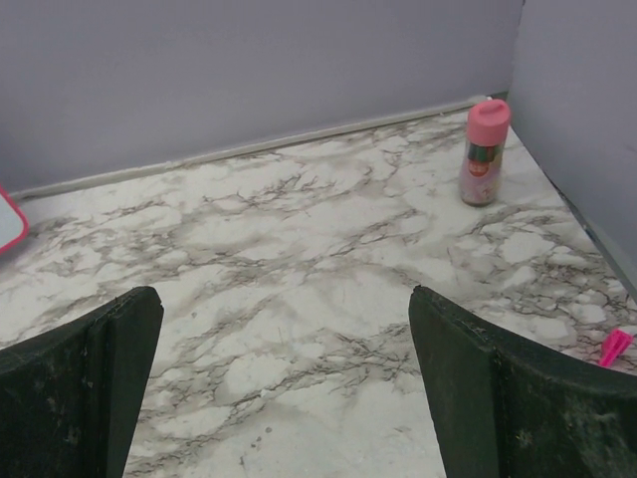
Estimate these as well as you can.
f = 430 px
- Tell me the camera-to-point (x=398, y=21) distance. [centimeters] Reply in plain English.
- The z-distance from the camera to point (x=398, y=21) is 59.9 centimetres.
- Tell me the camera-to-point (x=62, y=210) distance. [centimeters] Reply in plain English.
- The z-distance from the camera to point (x=62, y=210) is 67.1 centimetres.
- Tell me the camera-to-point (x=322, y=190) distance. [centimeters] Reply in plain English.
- The z-distance from the camera to point (x=322, y=190) is 61.0 centimetres.
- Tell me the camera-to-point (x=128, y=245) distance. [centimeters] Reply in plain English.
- The z-distance from the camera to point (x=128, y=245) is 59.5 centimetres.
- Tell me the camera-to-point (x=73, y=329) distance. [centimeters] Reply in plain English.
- The z-distance from the camera to point (x=73, y=329) is 9.9 centimetres.
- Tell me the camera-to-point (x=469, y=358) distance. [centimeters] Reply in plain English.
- The z-distance from the camera to point (x=469, y=358) is 9.8 centimetres.
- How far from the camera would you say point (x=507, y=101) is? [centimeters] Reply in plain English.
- From where the picture was taken, point (x=507, y=101) is about 70.7 centimetres away.
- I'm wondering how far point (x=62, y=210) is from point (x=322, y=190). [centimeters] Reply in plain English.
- The estimated distance from point (x=62, y=210) to point (x=322, y=190) is 42.2 centimetres.
